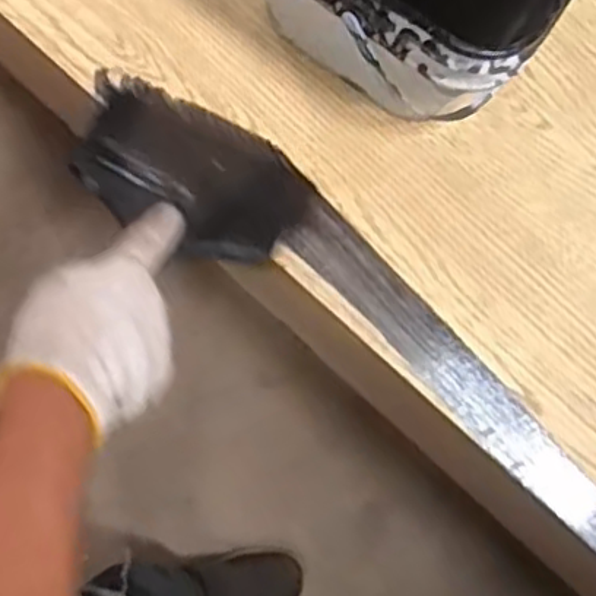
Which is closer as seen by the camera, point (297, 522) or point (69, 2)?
point (69, 2)

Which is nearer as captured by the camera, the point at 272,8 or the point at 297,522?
the point at 272,8

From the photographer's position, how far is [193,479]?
127.4 cm

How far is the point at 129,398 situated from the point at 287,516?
2.670 feet

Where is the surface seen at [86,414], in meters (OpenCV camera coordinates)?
(-0.113, 0.061, 0.478)

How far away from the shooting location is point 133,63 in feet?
2.180

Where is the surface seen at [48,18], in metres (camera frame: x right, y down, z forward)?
(-0.199, -0.223, 0.665)

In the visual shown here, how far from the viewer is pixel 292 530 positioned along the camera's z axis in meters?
1.301

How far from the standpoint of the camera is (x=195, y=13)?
671 millimetres

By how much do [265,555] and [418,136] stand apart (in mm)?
759

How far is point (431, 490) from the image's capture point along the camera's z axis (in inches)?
50.26

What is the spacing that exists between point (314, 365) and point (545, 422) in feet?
1.905

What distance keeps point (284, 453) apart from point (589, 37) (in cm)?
76.8

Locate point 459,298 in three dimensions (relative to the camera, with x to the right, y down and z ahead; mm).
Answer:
(122, -1, 665)

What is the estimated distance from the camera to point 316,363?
1218 mm

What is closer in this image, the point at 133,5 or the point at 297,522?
the point at 133,5

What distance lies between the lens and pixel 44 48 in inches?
26.00

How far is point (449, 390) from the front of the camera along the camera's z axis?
65.9 centimetres

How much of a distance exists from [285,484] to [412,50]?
2.864ft

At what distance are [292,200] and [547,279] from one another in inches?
7.98

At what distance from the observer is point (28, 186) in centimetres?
127.2
